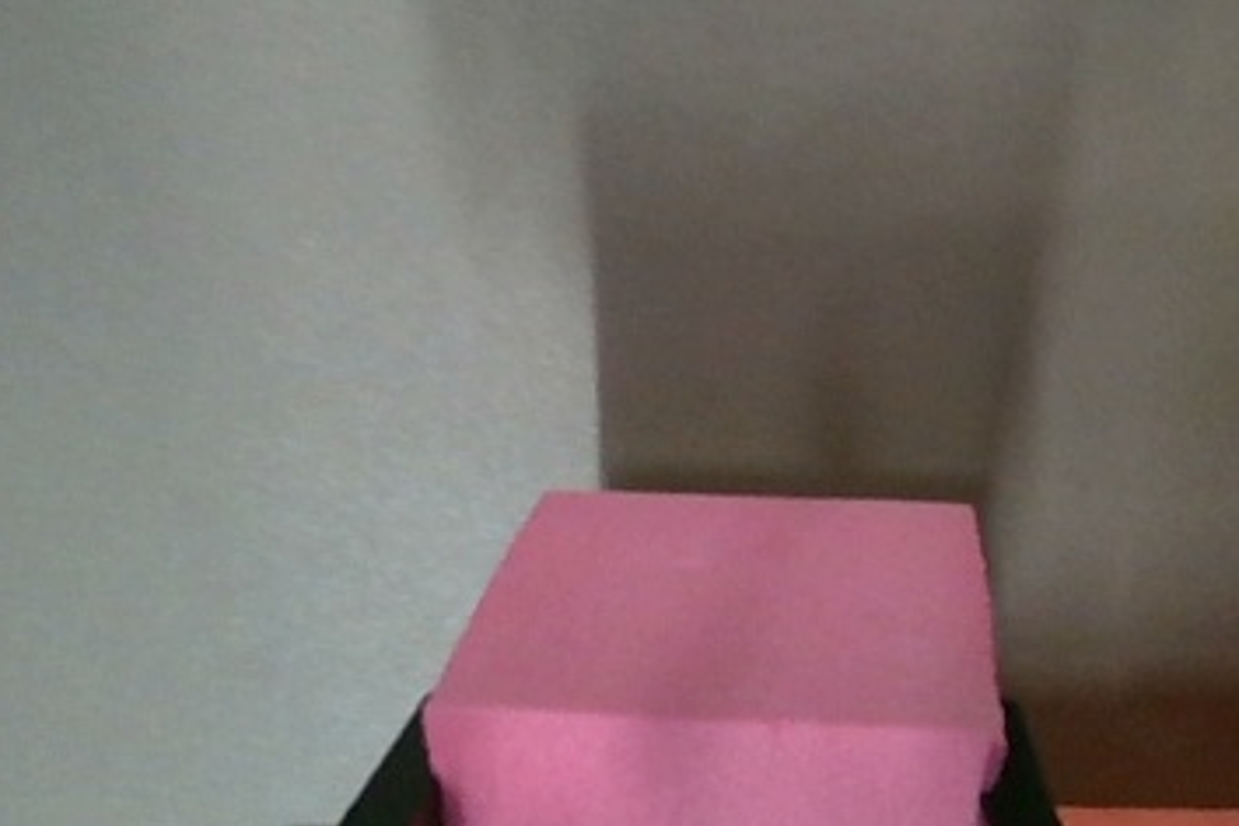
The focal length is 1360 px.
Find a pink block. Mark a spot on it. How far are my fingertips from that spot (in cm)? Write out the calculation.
Where the fingertips would meet: at (720, 808), depth ≈ 16.4 cm
Pink block: at (719, 726), depth ≈ 13.4 cm
Forward = object depth − fingertip depth = 13.4 − 16.4 = -3.0 cm
Right of the fingertips ≈ 0.2 cm
Down from the fingertips ≈ -2.0 cm
Distance = √(forward² + right² + down²) = √((-3.0)² + 0.2² + (-2.0)²) = 3.6 cm
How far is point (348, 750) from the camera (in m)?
0.227
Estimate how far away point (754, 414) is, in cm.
21.2
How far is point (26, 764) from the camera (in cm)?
22.5
